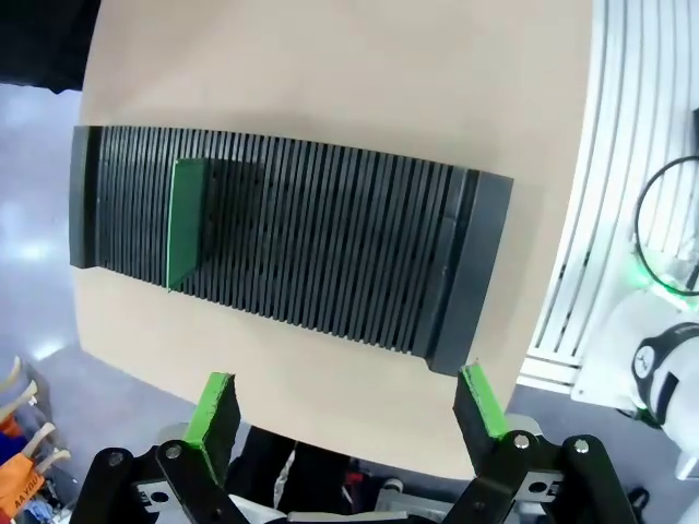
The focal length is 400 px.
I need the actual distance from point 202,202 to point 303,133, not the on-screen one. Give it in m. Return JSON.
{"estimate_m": 0.122}
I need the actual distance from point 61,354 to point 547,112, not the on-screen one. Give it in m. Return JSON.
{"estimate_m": 2.458}
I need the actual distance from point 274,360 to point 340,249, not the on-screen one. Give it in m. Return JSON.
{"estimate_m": 0.152}
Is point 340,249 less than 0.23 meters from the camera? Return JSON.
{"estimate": false}
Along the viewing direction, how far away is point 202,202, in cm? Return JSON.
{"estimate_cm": 38.0}
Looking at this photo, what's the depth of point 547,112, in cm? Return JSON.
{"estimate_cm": 30.9}
